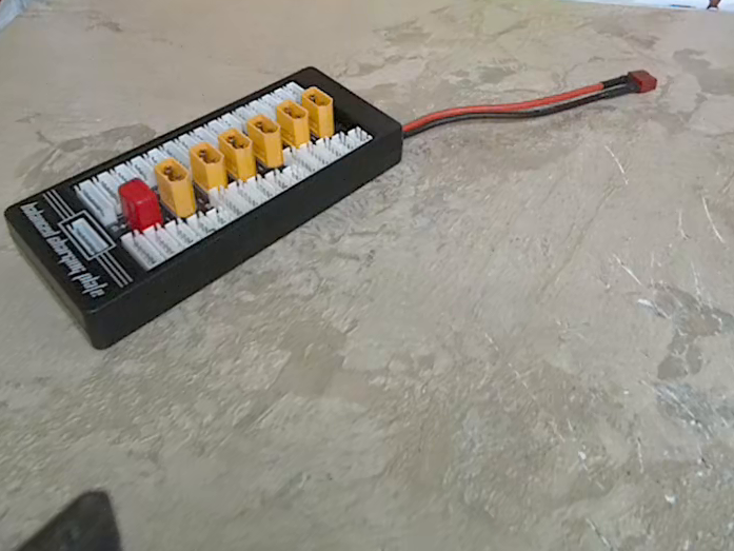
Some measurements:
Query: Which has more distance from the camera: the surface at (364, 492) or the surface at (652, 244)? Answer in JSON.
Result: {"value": "surface at (652, 244)"}
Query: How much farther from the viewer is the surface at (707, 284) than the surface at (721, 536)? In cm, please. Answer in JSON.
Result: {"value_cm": 6.0}
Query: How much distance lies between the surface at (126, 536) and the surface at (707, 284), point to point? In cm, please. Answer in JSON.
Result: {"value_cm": 21.3}
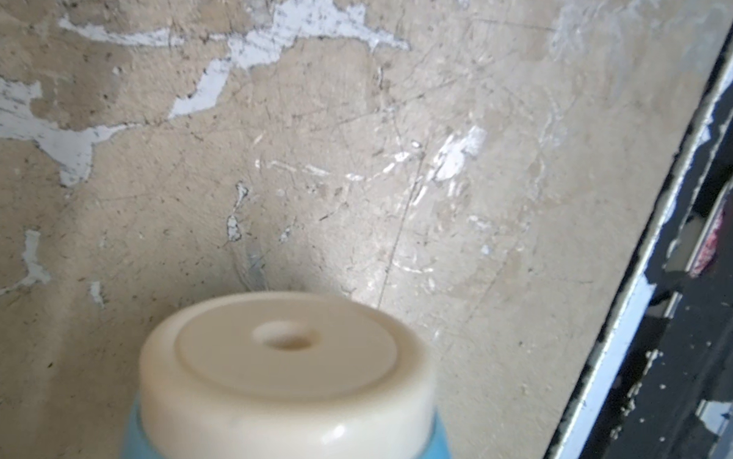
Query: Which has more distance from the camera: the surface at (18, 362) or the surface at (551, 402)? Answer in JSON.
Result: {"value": "surface at (551, 402)"}
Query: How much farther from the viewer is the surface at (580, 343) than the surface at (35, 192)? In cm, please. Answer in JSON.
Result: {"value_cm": 5.9}
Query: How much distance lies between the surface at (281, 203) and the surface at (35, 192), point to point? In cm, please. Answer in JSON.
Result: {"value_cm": 7.2}
